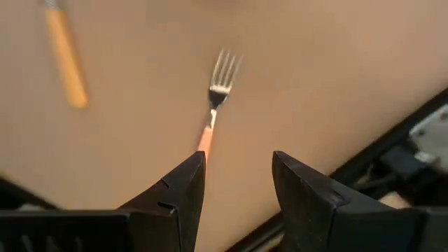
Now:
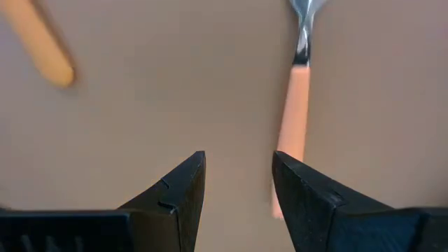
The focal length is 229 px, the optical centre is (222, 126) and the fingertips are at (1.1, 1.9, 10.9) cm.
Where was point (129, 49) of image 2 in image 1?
[125, 96]
